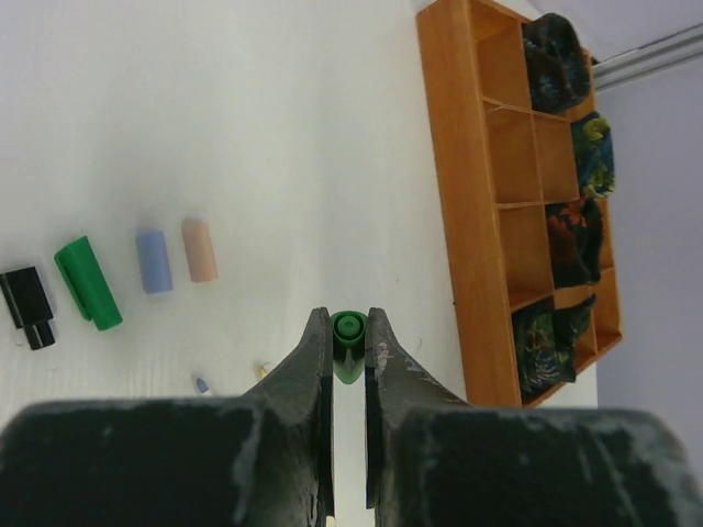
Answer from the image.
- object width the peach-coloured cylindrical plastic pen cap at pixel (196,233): 0.5 in
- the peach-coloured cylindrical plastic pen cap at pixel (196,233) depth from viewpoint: 8.7 in
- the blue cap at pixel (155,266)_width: 0.5 in
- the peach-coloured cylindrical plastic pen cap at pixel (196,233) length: 1.3 in
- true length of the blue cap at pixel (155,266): 1.2 in
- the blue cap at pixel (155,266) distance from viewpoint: 8.1 in
